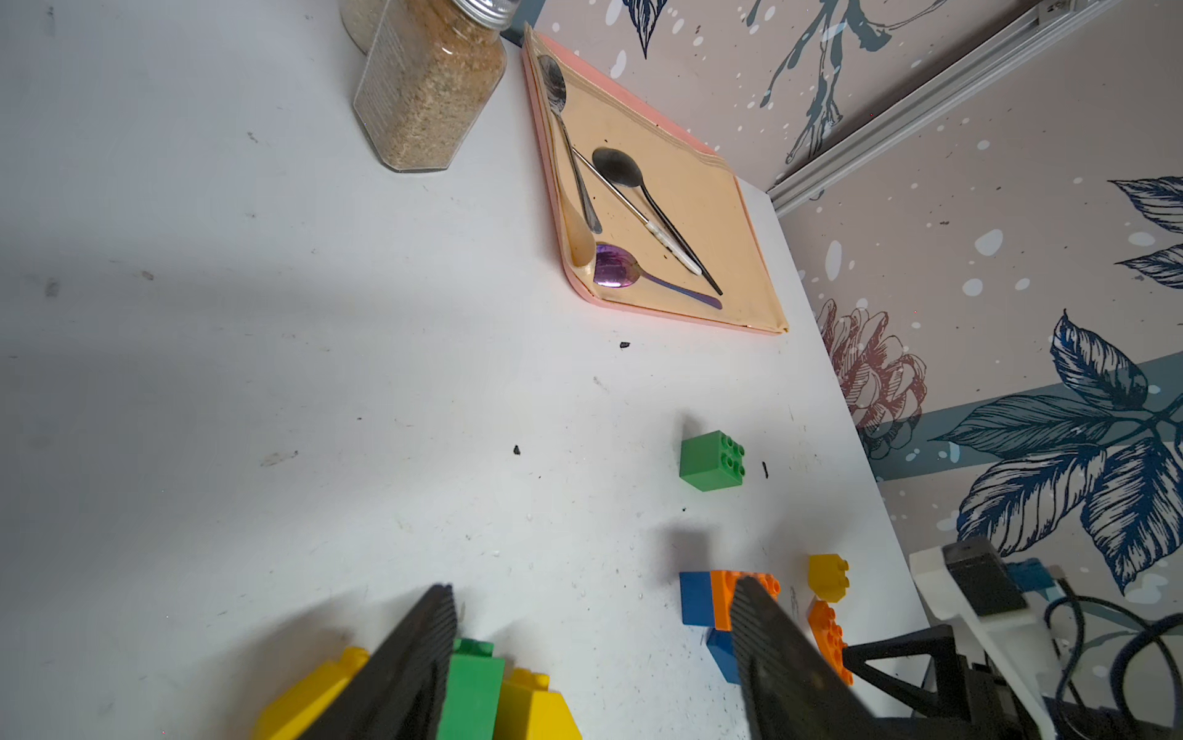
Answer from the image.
Question: Which horizontal direction in the image must a gripper holding the green brick at (712,453) go to deliver it to the spice jar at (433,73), left or right?
Answer: left

Question: A list of the two items meant to run from left to right was accidentally written right to left. Which item heads that mistaken list, the spice jar or the green brick at (712,453)?
Answer: the green brick

Question: If the rule is 'grab the green brick at (712,453) unless it is farther from the camera than the spice jar', should the green brick at (712,453) be grabbed?
Answer: no

Question: Suppose the spice jar and the green brick at (712,453) were aligned directly in front of the lens, one behind the other. Which would hide the other, the spice jar or the green brick at (712,453)?
Answer: the spice jar

